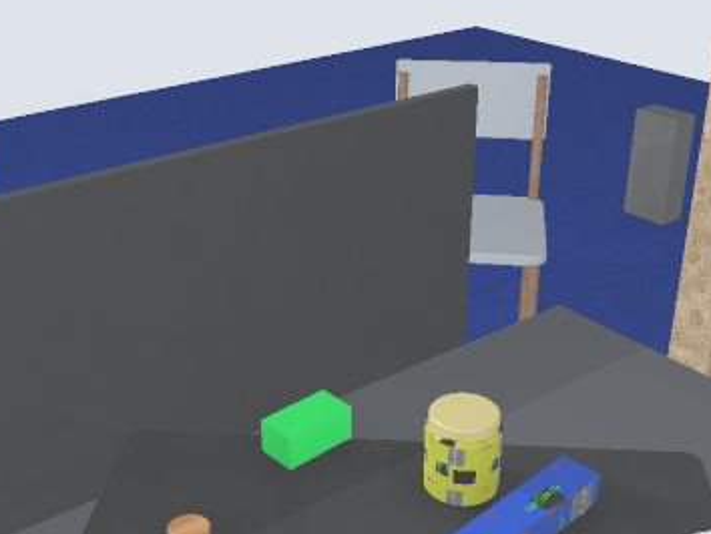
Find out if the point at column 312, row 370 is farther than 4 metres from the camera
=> Nope.
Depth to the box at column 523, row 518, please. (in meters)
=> 1.040 metres.
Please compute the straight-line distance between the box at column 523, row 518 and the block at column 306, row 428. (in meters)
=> 0.274 metres.
